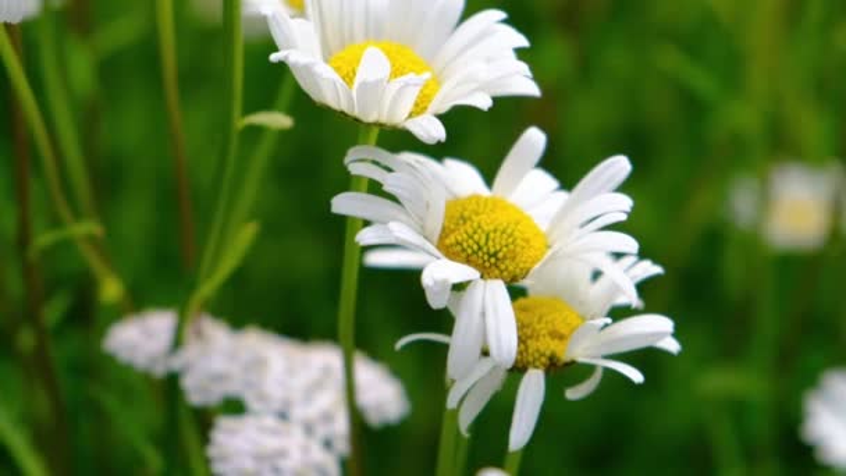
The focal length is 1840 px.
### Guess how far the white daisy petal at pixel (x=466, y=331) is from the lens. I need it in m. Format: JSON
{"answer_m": 0.262}

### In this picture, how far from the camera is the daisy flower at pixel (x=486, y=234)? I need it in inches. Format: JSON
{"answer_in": 10.9}

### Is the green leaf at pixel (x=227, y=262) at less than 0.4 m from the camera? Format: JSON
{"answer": true}

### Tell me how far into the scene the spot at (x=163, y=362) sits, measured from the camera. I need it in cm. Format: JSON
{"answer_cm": 33.8}

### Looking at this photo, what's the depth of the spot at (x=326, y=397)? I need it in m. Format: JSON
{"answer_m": 0.341}

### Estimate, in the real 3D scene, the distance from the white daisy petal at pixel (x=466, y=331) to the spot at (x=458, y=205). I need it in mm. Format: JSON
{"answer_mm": 31}

